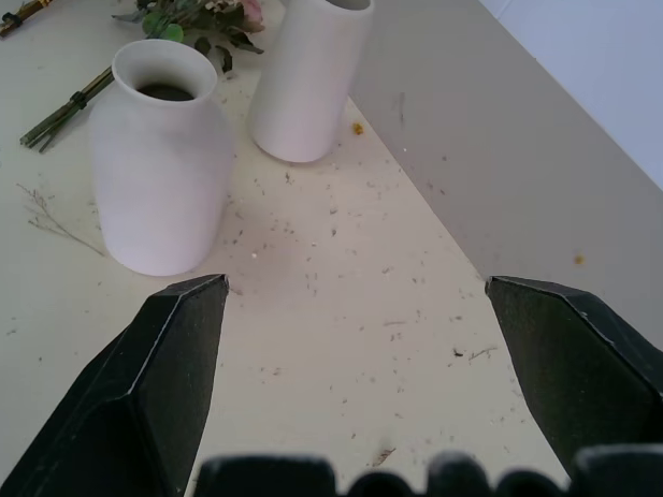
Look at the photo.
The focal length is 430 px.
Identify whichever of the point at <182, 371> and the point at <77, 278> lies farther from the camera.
point at <77, 278>

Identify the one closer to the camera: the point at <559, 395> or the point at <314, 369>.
point at <559, 395>

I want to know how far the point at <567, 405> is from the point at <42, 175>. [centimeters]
34.7

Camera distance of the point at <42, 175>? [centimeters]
30.0

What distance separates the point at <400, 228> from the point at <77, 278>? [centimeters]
26.9

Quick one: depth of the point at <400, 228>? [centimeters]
40.5

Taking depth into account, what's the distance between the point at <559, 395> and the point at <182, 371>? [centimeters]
6.8

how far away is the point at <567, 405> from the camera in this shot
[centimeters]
7.5

